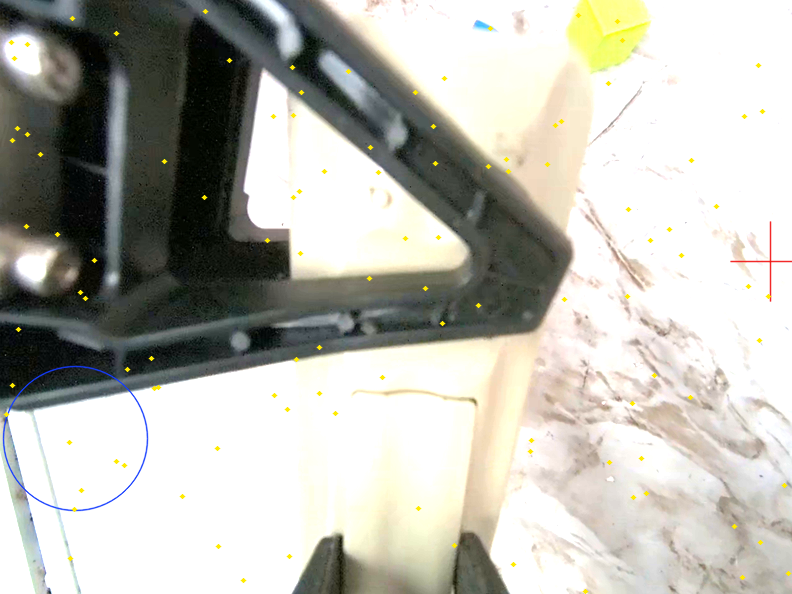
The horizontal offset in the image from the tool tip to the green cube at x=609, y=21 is 12 centimeters right.
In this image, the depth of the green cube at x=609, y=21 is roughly 23 centimeters.
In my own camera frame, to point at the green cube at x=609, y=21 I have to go up.
